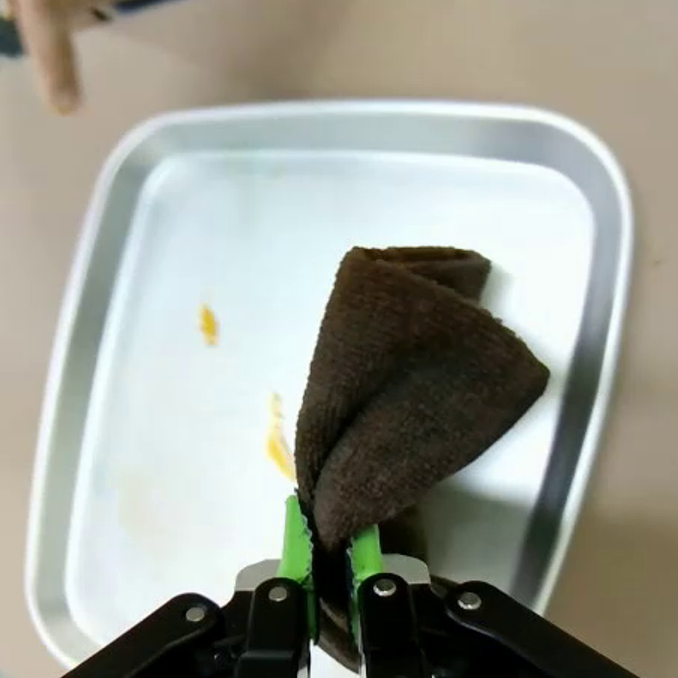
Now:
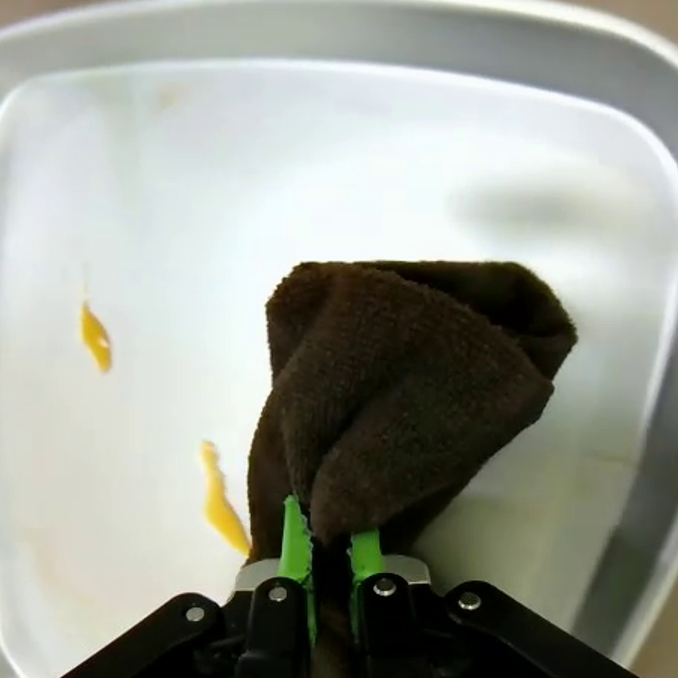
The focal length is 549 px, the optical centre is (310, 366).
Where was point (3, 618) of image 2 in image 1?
[78, 566]
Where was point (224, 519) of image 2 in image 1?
[281, 458]
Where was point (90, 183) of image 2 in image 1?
[220, 226]
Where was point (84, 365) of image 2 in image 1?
[198, 347]
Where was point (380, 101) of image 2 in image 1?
[406, 178]
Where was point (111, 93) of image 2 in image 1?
[239, 169]
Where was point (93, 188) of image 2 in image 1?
[221, 229]
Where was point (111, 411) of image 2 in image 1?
[212, 380]
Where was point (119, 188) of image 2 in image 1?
[239, 229]
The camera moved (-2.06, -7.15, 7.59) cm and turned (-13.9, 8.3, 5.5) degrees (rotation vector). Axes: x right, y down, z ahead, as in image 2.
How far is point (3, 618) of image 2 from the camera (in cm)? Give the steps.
In image 1: (78, 566)
Lens distortion: too large to triangulate
Depth by eye ≈ 25.3 cm
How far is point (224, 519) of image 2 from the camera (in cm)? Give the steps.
In image 1: (281, 458)
Lens distortion: small
Without the rotation = (281, 458) rotated by (13.9, -8.3, -5.5) degrees = (203, 331)
Disparity in y = 331 − 519 = -188 px
Pixels from centre = 331 − 366 = -35 px
Depth = (focal length × move down − pixels from centre × move ahead) / disparity = (549 × (-7.15) − (-35) × 7.59) / (-188) = (-3925.35 − (-265.65)) / (-188) = -3659.7 / (-188) = 19.5 cm
